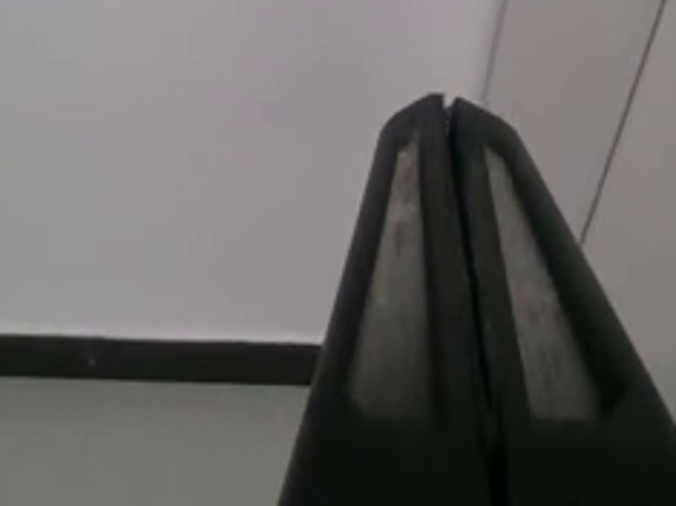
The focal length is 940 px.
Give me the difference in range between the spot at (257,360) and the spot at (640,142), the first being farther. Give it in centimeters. approximately 55.9 cm
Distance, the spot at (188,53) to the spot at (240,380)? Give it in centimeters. approximately 42.3 cm
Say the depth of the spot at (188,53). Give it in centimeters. approximately 78.5 cm
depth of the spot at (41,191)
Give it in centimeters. approximately 89.0 cm
